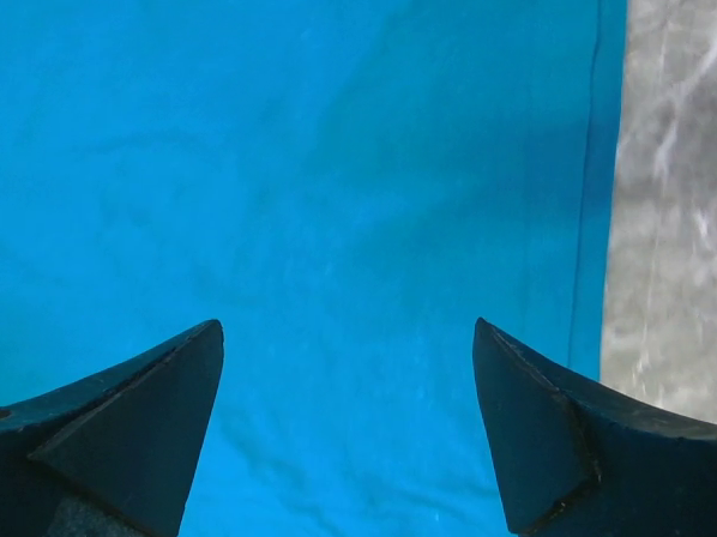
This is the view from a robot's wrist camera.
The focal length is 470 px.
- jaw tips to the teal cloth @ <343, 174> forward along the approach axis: 8 cm
